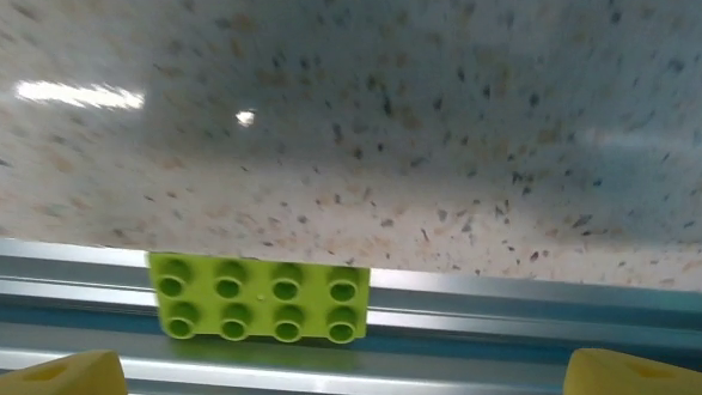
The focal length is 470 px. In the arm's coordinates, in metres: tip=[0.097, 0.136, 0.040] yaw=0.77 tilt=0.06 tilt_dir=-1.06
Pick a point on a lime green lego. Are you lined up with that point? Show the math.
Lime green lego: at (234, 299)
Where the gripper would land: (344, 270)
Gap right in the image ≈ -0.031 m
Gap up in the image ≈ -0.013 m
Image right, in the arm's axes = (cos(yaw), sin(yaw)) = (cos(0.77), sin(0.77)) = (0.718, 0.696)
Image up, in the arm's axes = (-sin(yaw), cos(yaw)) = (-0.696, 0.718)
Move = gap right × image right + gap up × image up = -0.031 × (0.718, 0.696) + (-0.013) × (-0.696, 0.718) = (-0.013, -0.031) m
New position = tip + move = (0.097, 0.136) + (-0.013, -0.031) = (0.084, 0.105) m
Distance to move = √((-0.013)² + (-0.031)²) = 0.034 m
Lined up (within 0.02 m)? 0.034 ≥ 0.02, so no
